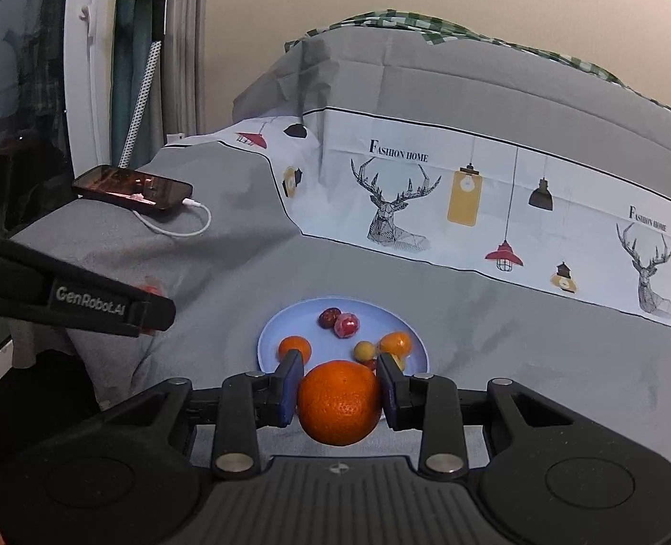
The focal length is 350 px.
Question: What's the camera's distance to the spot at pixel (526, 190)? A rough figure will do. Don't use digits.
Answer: Sixty-seven centimetres.

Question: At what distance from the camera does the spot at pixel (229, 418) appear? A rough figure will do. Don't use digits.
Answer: Seven centimetres.

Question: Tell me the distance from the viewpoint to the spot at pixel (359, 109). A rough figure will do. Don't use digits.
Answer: Seventy-three centimetres.

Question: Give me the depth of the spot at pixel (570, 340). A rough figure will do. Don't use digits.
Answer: Forty-eight centimetres.

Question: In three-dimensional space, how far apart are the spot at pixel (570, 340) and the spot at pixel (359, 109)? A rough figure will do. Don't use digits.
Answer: Sixty-three centimetres.

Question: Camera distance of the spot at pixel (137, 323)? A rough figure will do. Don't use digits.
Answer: Thirteen centimetres.

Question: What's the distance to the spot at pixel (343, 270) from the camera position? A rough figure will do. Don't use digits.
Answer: Sixty centimetres.

